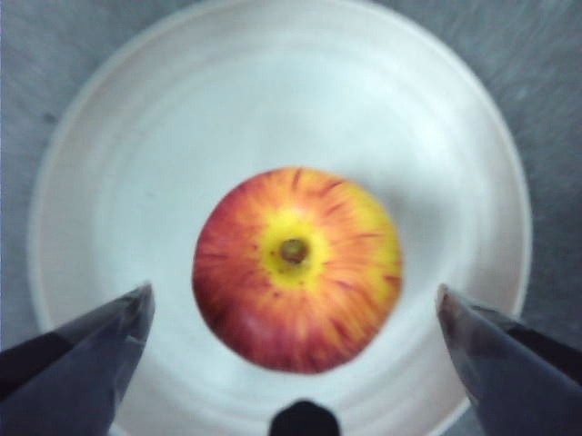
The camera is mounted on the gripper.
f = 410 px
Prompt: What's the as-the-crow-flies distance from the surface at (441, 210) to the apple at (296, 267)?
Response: Roughly 3.7 inches in a straight line.

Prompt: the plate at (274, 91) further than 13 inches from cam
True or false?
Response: false

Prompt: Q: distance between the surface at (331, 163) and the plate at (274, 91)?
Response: roughly 1.8 inches

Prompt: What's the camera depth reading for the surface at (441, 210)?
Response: The camera is 7.3 inches from the surface at (441, 210).

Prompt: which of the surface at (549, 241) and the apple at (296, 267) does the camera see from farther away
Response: The surface at (549, 241) is more distant.

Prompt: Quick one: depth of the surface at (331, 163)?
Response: 7.7 inches from the camera.

